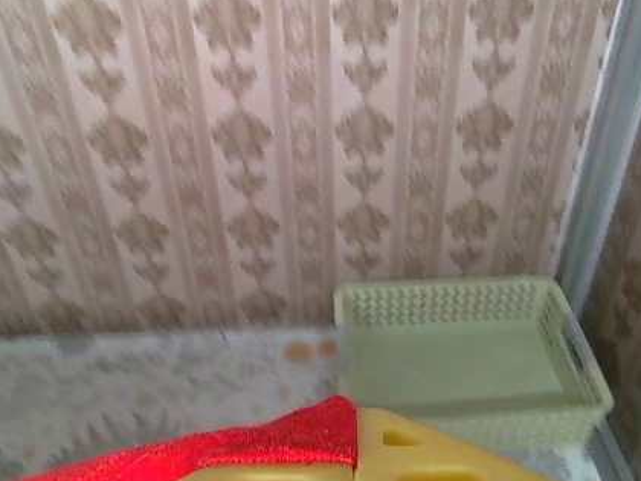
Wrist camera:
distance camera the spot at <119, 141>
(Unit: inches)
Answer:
26.9
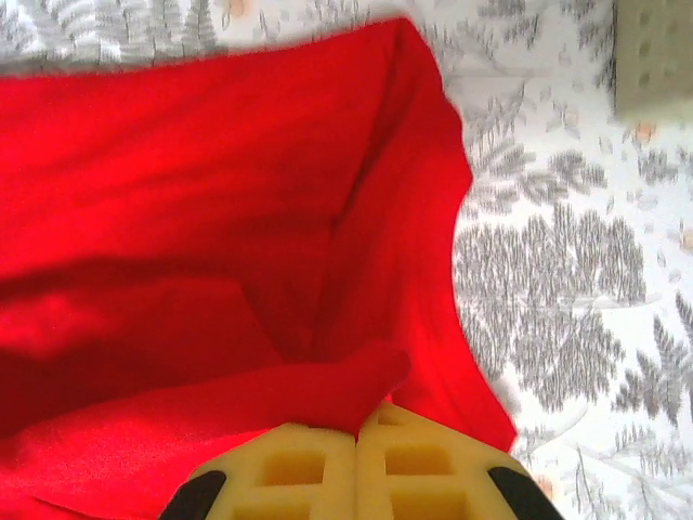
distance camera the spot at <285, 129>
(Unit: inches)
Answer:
8.0
